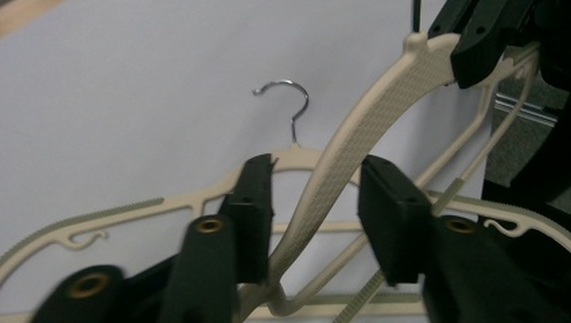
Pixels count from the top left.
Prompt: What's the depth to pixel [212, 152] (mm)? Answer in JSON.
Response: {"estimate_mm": 245}

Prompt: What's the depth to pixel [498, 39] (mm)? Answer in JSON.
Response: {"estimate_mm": 96}

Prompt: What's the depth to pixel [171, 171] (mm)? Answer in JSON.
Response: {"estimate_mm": 236}

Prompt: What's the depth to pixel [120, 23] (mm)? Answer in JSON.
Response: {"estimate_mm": 335}

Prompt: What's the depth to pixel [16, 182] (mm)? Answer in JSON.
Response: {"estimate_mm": 228}

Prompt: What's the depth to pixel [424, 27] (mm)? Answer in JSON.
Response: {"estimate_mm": 333}

